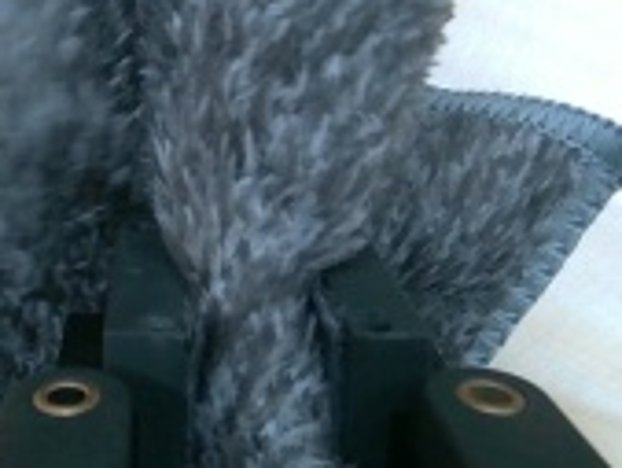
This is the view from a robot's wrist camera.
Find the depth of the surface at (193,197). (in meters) 0.085 m.
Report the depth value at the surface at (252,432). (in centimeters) 7.9 cm.
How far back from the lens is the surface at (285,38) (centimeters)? 8.2 cm.
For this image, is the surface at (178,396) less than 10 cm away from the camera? Yes.
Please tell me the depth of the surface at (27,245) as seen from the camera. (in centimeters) 8.9 cm.
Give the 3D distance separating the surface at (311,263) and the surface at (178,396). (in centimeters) 2.1 cm.
